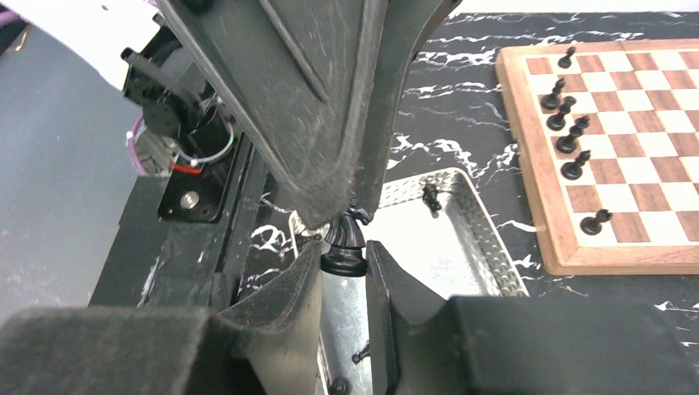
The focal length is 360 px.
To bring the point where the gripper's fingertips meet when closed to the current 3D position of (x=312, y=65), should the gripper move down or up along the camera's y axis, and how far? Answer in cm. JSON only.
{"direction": "up", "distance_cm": 5.6}

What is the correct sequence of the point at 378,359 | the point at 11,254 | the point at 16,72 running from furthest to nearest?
the point at 16,72 → the point at 11,254 → the point at 378,359

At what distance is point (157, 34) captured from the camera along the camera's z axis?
0.306 metres

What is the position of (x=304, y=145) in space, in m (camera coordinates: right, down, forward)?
(-0.013, -0.016, 0.102)

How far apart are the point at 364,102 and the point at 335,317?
0.859 feet

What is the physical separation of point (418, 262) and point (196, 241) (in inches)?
9.09

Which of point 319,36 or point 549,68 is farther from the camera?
point 549,68

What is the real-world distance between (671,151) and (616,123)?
0.056 meters

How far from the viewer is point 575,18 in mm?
502

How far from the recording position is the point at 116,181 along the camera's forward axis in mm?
417

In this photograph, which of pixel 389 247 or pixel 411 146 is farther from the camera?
pixel 411 146

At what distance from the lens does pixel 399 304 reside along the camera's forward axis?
3.10 inches

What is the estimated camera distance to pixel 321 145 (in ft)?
0.331

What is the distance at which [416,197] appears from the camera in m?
0.372

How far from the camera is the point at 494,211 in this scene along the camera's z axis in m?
0.367

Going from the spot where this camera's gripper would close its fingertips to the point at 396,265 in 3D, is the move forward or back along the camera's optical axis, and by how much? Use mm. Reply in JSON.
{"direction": "back", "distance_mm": 37}

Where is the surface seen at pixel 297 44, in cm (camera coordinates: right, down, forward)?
(-1.4, -4.3, 9.7)

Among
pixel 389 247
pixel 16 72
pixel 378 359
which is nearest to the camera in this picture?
pixel 378 359

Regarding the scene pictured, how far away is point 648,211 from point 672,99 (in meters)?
0.155

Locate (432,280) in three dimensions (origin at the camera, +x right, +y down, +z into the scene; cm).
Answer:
(7.7, 7.4, 33.3)

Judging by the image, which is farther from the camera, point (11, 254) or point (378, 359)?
point (11, 254)

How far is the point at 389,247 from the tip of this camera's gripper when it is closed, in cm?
20.9

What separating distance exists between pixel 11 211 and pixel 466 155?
0.525 meters

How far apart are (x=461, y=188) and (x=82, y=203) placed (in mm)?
420

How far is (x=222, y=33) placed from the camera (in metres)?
0.100

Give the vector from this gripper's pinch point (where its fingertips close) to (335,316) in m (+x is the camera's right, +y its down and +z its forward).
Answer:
(-0.012, 0.086, 0.175)

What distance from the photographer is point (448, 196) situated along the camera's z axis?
1.226 ft
